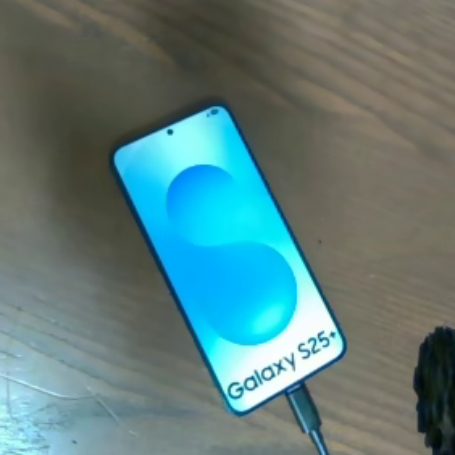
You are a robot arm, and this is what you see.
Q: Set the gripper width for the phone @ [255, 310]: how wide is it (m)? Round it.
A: 0.07 m
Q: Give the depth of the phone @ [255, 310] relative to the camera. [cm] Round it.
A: 28 cm
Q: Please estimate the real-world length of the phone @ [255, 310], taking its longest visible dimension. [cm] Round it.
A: 16 cm
